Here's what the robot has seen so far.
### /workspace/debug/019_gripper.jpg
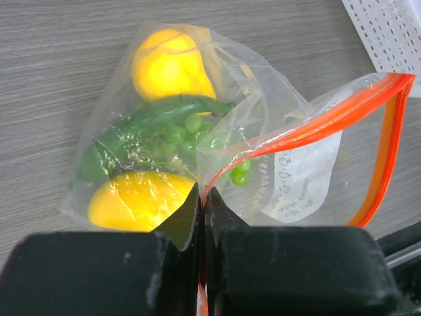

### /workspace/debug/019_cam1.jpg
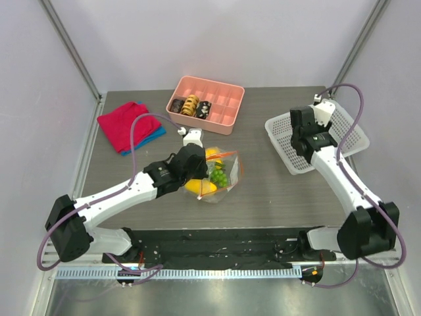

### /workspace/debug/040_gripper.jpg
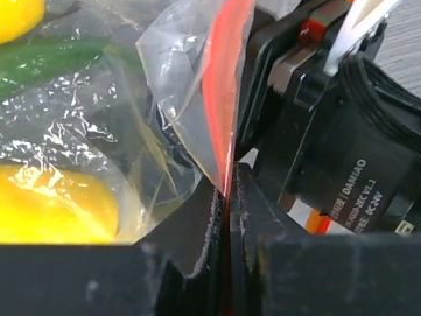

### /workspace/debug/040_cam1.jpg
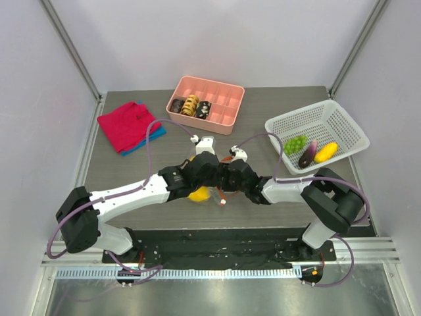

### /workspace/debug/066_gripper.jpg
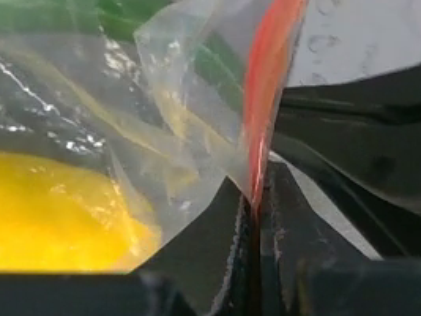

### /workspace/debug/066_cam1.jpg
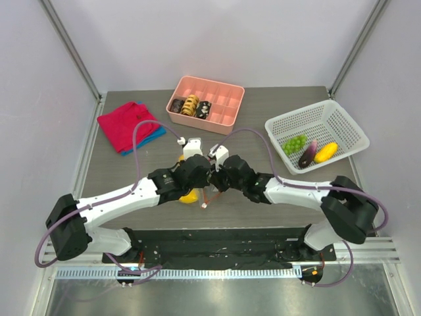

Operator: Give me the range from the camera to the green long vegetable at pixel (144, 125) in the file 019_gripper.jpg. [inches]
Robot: 10.2 inches
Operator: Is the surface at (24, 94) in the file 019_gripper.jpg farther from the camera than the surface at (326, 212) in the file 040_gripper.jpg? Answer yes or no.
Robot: yes
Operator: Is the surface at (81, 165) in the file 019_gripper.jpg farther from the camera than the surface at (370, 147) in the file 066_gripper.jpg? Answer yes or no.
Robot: yes
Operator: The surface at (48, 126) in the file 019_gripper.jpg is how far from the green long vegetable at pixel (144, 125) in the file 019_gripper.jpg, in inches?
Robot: 3.9 inches
